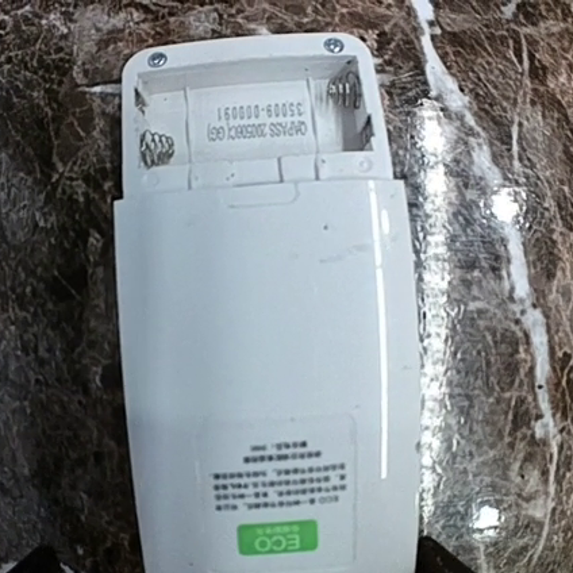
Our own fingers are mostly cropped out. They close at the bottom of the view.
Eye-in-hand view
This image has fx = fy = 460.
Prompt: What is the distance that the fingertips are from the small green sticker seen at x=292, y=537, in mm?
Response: 23 mm from the fingertips.

